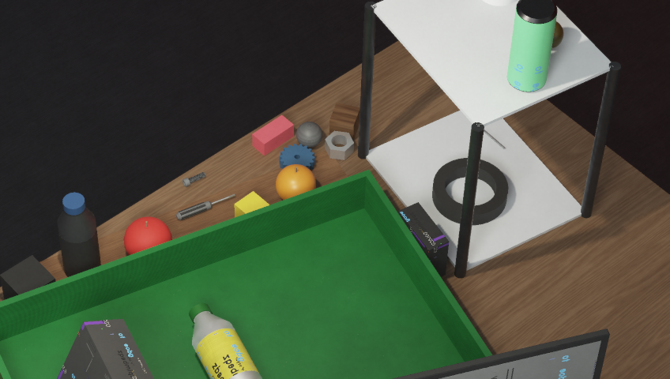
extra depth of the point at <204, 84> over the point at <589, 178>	1.09 meters
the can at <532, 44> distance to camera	2.35 meters
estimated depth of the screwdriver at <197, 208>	2.67 meters
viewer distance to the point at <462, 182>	2.72 meters
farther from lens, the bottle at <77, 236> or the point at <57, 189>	the point at <57, 189>
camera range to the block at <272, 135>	2.75 meters
